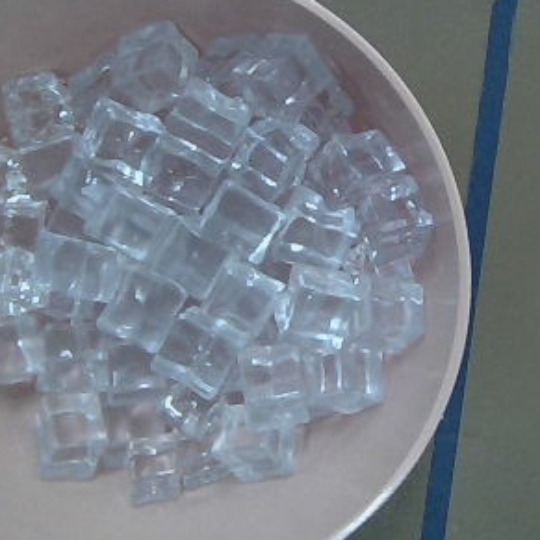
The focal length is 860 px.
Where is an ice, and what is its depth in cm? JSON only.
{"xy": [69, 424], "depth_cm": 31.4}
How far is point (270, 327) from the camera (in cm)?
30.5
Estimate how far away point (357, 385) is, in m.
0.312
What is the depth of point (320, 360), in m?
0.308
